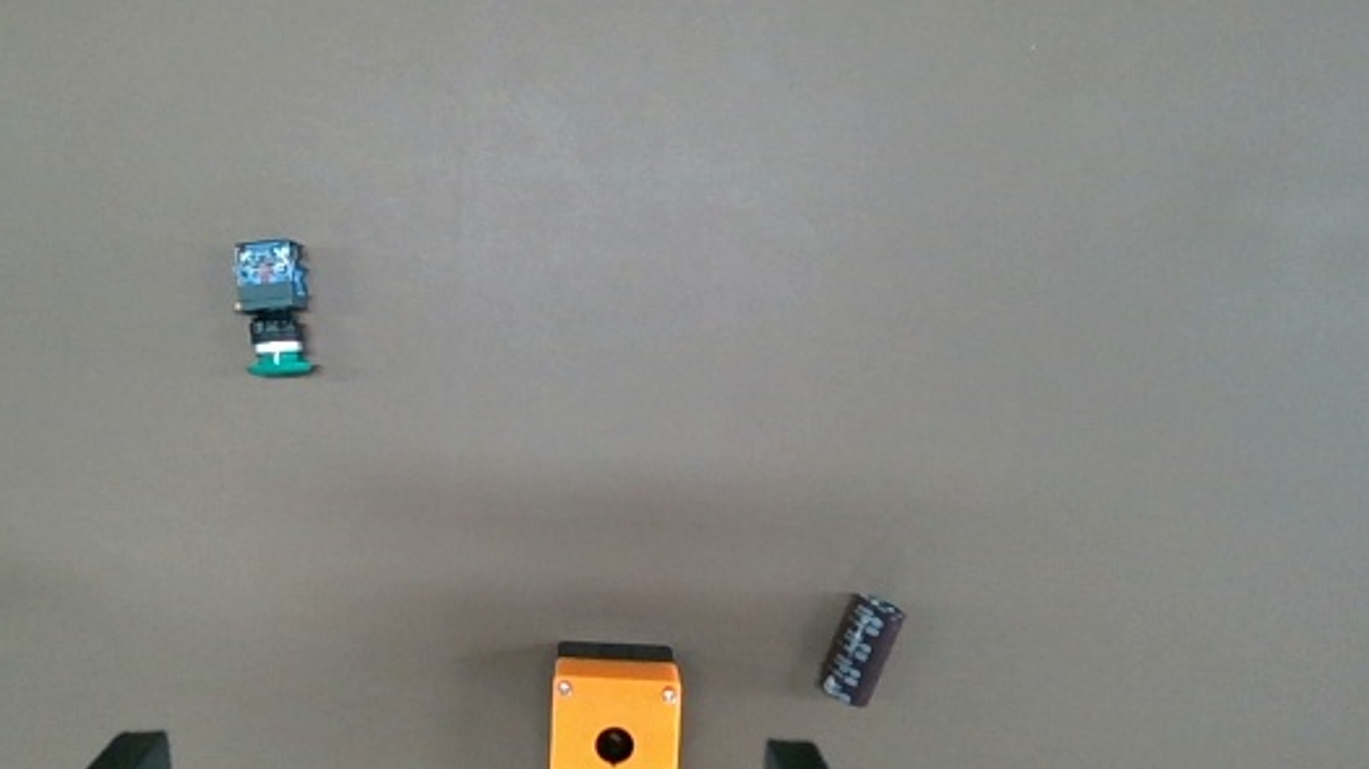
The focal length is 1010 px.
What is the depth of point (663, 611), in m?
0.626
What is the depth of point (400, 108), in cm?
60.4
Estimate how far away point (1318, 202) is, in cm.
58.2
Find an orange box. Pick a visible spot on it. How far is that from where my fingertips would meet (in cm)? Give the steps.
Where the fingertips would meet: at (477, 765), depth: about 16.4 cm
Orange box: at (616, 725), depth: about 56.9 cm
Forward = object depth - fingertip depth = 56.9 - 16.4 = 40.5 cm
Right of the fingertips: about 5.2 cm
Down from the fingertips: about 12.6 cm
Distance = sqrt(forward^2 + right^2 + down^2) = sqrt(40.5^2 + 5.2^2 + 12.6^2) = 42.7 cm
